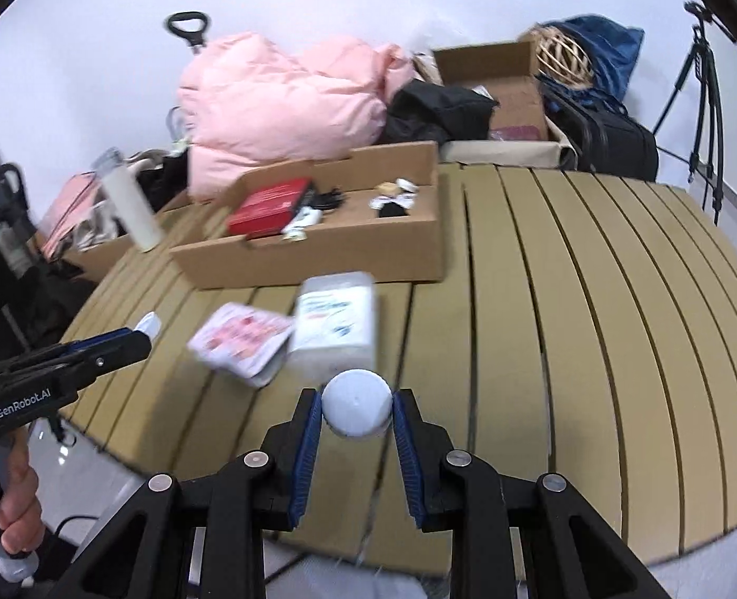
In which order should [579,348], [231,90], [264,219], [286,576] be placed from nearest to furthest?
[286,576] < [579,348] < [264,219] < [231,90]

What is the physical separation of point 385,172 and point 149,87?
3.865ft

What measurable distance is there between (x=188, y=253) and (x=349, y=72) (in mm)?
436

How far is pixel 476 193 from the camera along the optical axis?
40.5 cm

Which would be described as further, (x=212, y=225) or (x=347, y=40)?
(x=347, y=40)

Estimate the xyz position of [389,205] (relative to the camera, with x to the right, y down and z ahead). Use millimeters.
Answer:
(24, -107, 356)

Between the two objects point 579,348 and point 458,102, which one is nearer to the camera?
point 579,348

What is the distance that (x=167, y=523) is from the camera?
0.151 ft

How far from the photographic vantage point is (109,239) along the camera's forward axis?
699 millimetres

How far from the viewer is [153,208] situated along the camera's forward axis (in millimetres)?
681

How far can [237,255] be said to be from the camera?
12.46 inches

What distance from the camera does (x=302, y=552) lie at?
158 millimetres

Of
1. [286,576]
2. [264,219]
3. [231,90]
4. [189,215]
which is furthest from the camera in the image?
[189,215]

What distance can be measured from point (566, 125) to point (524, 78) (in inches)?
5.22

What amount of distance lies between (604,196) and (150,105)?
146.8 cm

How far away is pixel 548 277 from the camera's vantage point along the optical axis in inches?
10.89

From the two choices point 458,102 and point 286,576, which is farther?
point 458,102

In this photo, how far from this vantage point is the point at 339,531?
6.44 inches

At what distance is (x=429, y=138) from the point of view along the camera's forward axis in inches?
19.12

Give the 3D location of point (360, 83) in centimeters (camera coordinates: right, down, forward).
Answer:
(-1.0, -37.7, 47.3)

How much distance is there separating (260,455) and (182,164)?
0.875 meters

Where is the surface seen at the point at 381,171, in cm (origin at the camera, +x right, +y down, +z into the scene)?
(1.9, -18.2, 43.3)

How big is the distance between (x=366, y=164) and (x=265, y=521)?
1.454 feet
